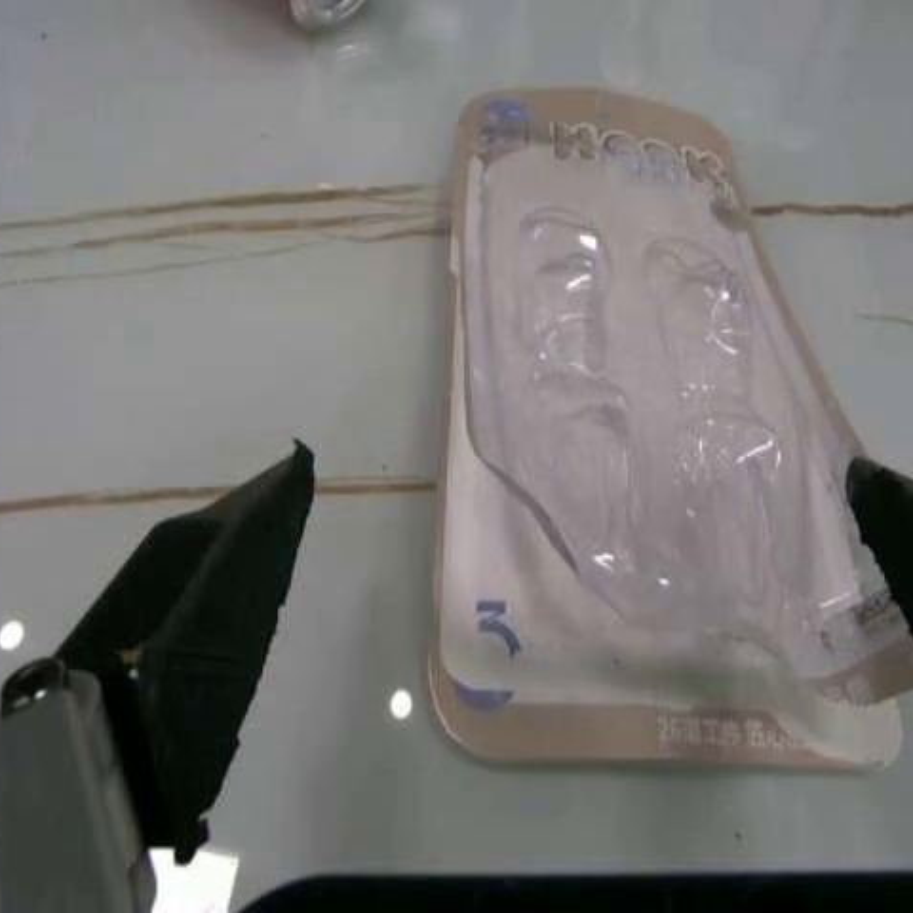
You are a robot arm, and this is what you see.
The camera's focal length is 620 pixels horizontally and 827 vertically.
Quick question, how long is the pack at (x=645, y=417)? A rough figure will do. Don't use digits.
Eight inches

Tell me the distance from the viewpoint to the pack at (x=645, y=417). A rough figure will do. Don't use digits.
Seven inches

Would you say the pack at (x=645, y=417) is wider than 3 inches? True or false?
True

